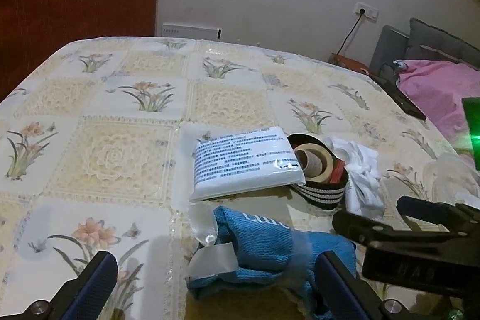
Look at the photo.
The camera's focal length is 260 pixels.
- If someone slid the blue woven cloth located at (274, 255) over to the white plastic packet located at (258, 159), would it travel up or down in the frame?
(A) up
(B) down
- (A) up
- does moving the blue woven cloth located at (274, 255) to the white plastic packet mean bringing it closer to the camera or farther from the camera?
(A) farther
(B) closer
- (A) farther
